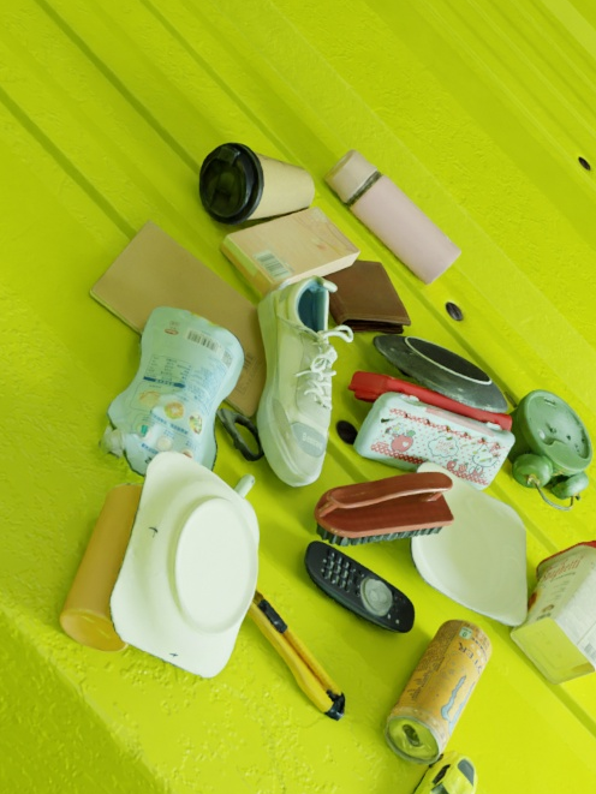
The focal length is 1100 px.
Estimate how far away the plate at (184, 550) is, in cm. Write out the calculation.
Edge pixels: (215, 474), (162, 661)
Real size across the view: about 16.1 cm
Size in the image = sqrt((215 - 162)^2 + (661 - 474)^2) = 194 px
Depth = focal length * real size / size in the image = 1100 * 16.1 / 194 = 91.3 cm
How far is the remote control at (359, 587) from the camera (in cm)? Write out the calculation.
Edge pixels: (304, 555), (413, 625)
Real size across the view: about 12.6 cm
Size in the image = sqrt((413 - 304)^2 + (625 - 555)^2) = 130 px
Depth = focal length * real size / size in the image = 1100 * 12.6 / 130 = 106.6 cm
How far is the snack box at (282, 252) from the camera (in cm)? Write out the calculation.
Edge pixels: (235, 268), (343, 233)
Real size across the view: about 13.2 cm
Size in the image = sqrt((343 - 235)^2 + (268 - 233)^2) = 114 px
Depth = focal length * real size / size in the image = 1100 * 13.2 / 114 = 127.4 cm
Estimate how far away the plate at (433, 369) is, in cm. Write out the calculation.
Edge pixels: (372, 342), (508, 402)
Real size across the view: about 17.5 cm
Size in the image = sqrt((508 - 372)^2 + (402 - 342)^2) = 149 px
Depth = focal length * real size / size in the image = 1100 * 17.5 / 149 = 129.2 cm
